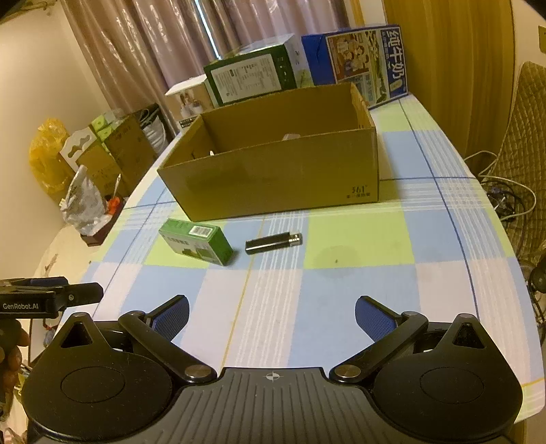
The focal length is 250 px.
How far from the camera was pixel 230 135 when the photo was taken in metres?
0.54

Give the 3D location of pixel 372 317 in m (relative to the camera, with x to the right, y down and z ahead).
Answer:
(0.047, 0.038, 0.109)

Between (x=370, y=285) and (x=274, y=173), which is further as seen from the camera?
(x=274, y=173)

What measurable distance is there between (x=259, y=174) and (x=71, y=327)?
32.4 cm

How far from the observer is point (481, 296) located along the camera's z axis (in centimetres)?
22.3

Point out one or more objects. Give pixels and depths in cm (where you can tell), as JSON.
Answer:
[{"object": "black lighter", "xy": [273, 243], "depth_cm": 36.7}, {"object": "counter", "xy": [358, 293]}, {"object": "open cardboard box", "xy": [283, 178], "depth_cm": 36.0}]

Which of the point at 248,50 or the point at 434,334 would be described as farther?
the point at 248,50

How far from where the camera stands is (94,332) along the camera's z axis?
0.207ft

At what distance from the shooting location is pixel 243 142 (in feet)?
1.81

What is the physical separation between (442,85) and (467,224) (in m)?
0.61

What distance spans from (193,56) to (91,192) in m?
1.04

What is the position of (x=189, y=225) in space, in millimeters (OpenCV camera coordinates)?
(-124, -17, 370)

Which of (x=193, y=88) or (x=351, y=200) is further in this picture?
(x=193, y=88)

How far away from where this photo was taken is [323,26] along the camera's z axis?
108.5 centimetres

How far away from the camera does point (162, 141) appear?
5.115ft

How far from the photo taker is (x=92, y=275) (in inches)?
17.72

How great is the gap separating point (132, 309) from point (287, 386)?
15.56 inches

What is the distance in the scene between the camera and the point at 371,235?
0.34 m
